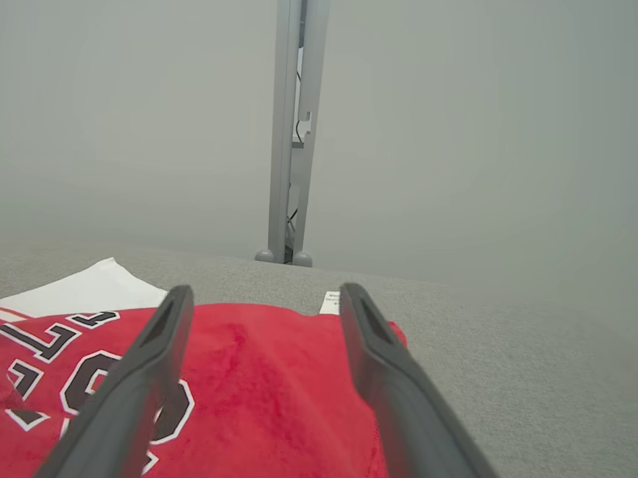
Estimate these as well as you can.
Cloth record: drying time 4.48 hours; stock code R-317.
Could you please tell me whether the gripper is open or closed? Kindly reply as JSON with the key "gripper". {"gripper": "open"}
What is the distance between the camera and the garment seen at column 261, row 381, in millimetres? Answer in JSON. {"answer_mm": 208}
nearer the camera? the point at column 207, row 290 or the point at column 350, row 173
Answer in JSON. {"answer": "point at column 207, row 290"}
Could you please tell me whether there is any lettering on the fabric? Yes, there is lettering on the fabric.
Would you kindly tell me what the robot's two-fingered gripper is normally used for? Grasping and holding objects
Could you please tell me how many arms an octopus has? An octopus has eight arms.
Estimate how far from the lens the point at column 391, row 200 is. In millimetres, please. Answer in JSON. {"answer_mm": 653}
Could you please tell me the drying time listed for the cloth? 4.48 hours
